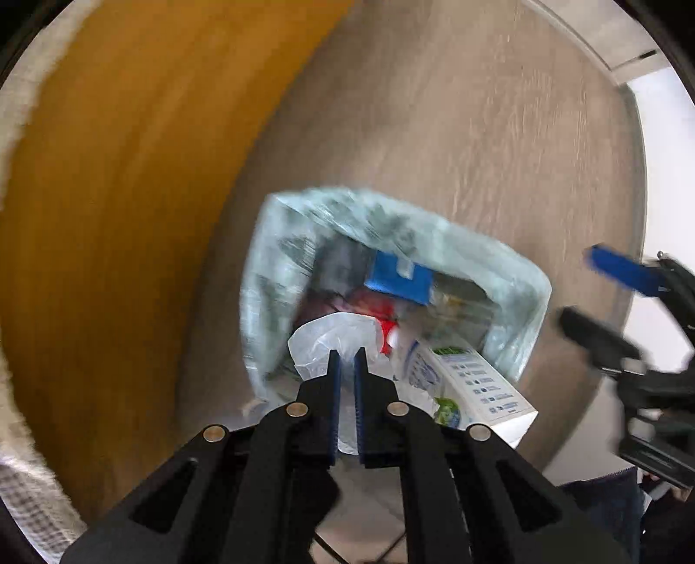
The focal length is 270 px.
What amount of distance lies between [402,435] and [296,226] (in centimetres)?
16.7

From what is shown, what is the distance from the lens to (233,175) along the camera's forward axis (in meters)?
0.323

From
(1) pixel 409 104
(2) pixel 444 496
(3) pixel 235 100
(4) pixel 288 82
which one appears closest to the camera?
(2) pixel 444 496

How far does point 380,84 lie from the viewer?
1.173 ft

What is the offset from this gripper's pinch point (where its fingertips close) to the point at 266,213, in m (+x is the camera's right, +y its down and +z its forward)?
(-0.055, -0.091, 0.052)

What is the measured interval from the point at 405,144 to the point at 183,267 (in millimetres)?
376

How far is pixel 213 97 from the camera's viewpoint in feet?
0.572

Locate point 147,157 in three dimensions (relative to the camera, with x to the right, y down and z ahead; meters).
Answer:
(-0.145, -0.099, 0.139)

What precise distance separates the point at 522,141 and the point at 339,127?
359mm

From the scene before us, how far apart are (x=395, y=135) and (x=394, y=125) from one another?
1.9 centimetres

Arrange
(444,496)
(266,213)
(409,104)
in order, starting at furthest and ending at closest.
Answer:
(409,104), (266,213), (444,496)

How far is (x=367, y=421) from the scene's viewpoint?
0.243ft

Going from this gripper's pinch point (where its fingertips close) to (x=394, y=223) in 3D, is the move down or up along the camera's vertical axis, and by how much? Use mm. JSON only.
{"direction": "up", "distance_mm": 85}

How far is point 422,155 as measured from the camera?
1.252ft

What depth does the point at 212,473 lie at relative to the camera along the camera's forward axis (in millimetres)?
48

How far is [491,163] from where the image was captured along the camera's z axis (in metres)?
0.385

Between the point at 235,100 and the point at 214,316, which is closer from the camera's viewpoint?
the point at 235,100

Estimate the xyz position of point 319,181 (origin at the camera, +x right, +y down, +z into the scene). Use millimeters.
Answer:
(-38, -168, 382)

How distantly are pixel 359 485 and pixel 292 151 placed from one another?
0.640 meters

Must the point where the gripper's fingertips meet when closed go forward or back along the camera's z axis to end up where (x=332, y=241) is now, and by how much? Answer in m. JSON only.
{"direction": "forward", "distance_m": 0.100}

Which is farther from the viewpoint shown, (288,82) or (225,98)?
(288,82)

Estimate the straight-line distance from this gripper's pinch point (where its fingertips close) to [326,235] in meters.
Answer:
0.122

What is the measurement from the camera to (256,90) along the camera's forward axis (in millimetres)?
240

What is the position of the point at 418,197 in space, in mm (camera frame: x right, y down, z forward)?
(116, -149, 393)

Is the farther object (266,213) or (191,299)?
(191,299)

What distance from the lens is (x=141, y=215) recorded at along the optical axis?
167 mm

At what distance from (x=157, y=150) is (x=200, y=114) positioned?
57mm
